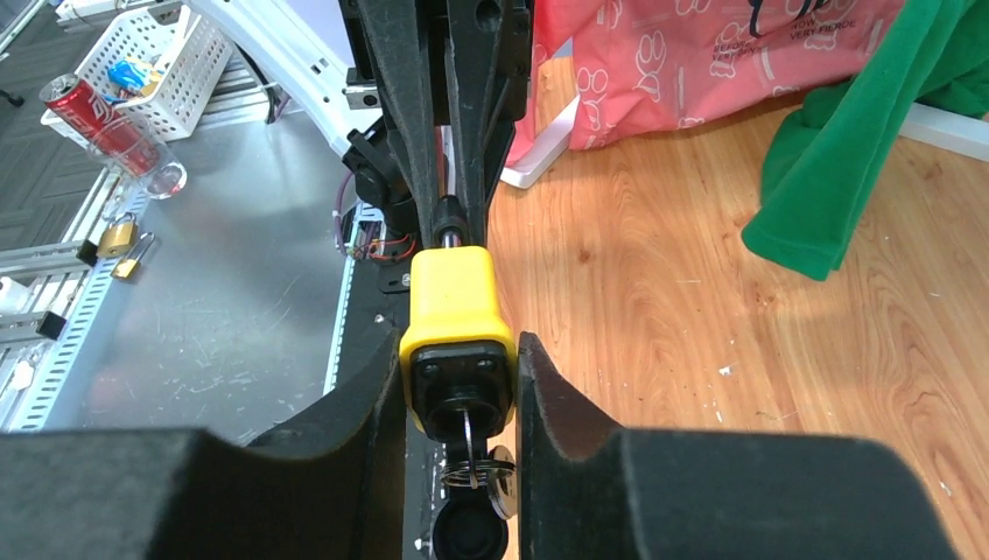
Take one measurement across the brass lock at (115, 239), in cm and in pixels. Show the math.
Real size: about 6.6 cm
Endpoints: (99, 256), (135, 220)
Apparent size = sqrt((135 - 99)^2 + (256 - 220)^2) = 51 px
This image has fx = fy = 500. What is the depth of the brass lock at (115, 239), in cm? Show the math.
Distance = focal length * real size / apparent size = 500 * 6.6 / 51 = 64.7 cm
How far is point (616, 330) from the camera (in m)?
0.472
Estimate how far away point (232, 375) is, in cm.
53.1
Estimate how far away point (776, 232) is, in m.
0.328
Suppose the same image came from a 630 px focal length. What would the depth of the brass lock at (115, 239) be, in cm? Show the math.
Distance = focal length * real size / apparent size = 630 * 6.6 / 51 = 81.5 cm
